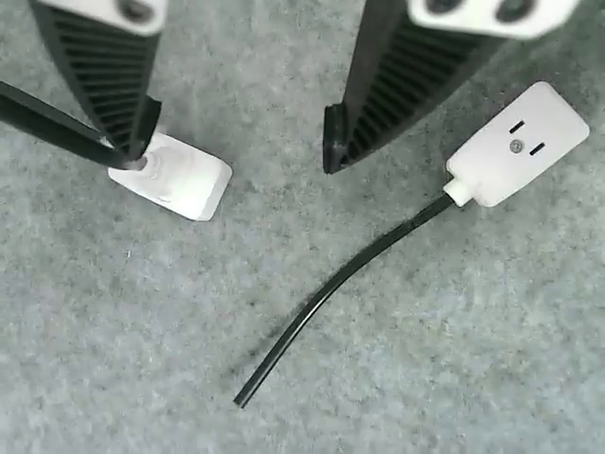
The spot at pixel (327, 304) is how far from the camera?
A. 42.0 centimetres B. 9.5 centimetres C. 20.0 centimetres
C
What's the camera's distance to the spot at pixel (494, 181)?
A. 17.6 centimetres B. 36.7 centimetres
A
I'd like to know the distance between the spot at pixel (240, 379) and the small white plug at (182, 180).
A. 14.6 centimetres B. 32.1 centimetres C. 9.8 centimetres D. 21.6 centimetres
C
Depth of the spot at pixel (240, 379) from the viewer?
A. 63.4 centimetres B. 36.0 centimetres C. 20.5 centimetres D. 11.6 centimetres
C
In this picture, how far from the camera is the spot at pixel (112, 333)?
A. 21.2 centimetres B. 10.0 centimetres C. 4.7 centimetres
A
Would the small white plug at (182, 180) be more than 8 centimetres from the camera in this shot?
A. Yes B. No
A
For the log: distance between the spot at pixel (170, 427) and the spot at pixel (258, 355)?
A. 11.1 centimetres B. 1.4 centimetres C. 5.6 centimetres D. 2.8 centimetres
C
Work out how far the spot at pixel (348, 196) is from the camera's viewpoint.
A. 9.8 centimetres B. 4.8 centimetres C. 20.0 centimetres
C
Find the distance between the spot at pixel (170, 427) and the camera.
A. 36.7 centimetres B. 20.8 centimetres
B
